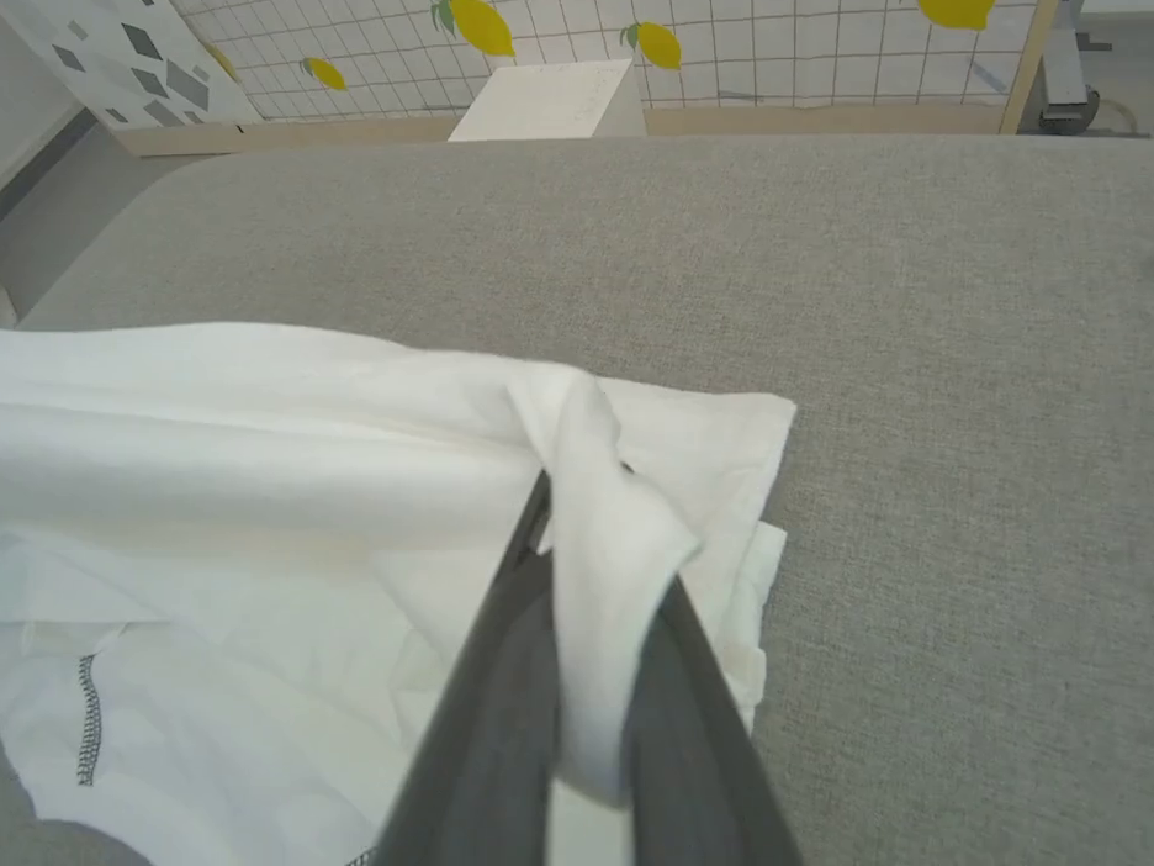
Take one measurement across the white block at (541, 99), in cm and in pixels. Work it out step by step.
True span ≈ 24.5 cm
Endpoints: (472, 102), (641, 97)
Span in pixels = sqrt((641 - 472)^2 + (102 - 97)^2) = 169 px
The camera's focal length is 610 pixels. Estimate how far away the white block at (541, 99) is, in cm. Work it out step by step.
Depth = focal length * true span / span in pixels = 610 * 24.5 / 169 = 88.4 cm
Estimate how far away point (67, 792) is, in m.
0.234
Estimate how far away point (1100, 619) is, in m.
0.169
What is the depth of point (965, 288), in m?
0.238
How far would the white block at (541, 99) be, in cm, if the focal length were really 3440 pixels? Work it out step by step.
Depth = focal length * true span / span in pixels = 3440 * 24.5 / 169 = 498.7 cm
